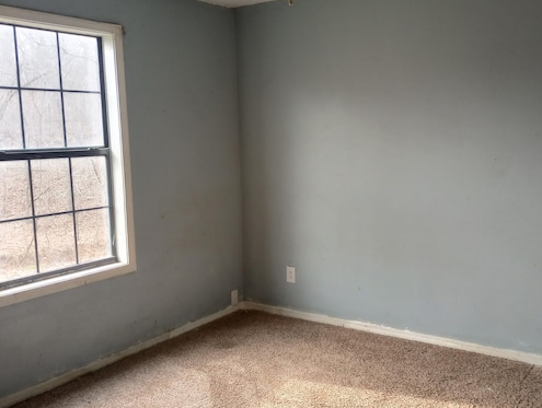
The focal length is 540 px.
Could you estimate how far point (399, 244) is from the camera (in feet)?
11.2

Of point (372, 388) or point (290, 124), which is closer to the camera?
point (372, 388)

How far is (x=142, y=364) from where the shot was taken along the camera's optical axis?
322cm

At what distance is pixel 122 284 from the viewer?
331 cm

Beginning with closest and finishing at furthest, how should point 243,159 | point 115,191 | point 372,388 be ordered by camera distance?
1. point 372,388
2. point 115,191
3. point 243,159

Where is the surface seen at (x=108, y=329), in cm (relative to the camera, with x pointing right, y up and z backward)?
(-97, -75, -325)

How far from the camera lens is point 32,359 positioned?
114 inches

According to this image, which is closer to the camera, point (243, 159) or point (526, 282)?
point (526, 282)

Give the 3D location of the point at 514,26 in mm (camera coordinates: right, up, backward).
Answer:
(1330, 971, -2863)

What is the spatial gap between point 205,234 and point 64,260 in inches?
40.6

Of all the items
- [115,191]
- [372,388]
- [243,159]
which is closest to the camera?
[372,388]

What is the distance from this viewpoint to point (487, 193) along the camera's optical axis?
3044mm

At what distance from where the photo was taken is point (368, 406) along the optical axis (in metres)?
2.62

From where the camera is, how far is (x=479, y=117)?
303 centimetres

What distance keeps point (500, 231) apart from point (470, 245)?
0.65ft

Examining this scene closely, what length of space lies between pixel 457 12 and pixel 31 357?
3.02 m

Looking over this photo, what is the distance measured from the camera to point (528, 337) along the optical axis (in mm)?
2997

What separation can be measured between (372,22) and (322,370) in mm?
2145

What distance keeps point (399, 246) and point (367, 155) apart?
624mm

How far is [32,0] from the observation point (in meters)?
2.79

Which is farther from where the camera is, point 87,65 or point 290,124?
point 290,124

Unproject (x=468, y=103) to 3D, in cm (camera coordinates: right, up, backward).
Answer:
(115, 59, -306)

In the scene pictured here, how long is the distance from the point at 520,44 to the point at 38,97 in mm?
2619
